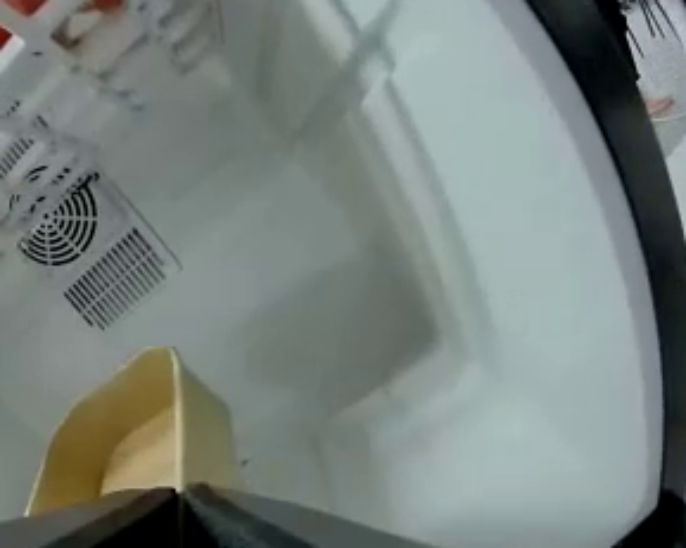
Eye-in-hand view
**Question:** Give the depth of the white fridge floor near (371, 340) relative to the camera. (in mm) Reply in plain English.
**Answer:** 286 mm, roughly.

**Question:** The spot at (314, 546) is how far from the camera in mm? Reply in plain English.
**Answer:** It's 67 mm away.

**Question:** Which is farther from the spot the photo was taken from, the spot at (466, 387) or the container near (131, 428)? Reply in plain English.
**Answer:** I'd go with the spot at (466, 387).

**Question:** What distance separates the spot at (302, 53) from the camera in mm? Reply in plain English.
**Answer:** Approximately 131 mm.

**Question:** please estimate depth for the spot at (305, 432)
(in mm) Reply in plain English.
**Answer:** The camera is 272 mm from the spot at (305, 432).

**Question:** Please report the distance between the lens and the spot at (36, 459). (in mm) Reply in plain English.
**Answer:** 217 mm, roughly.

**Question:** From this vantage point, how far off is the spot at (281, 86) in mm? Reply in plain English.
**Answer:** Approximately 177 mm.

**Question:** Does the spot at (200, 406) fall at a range of less than 300 mm from the camera? Yes or no?
**Answer:** yes

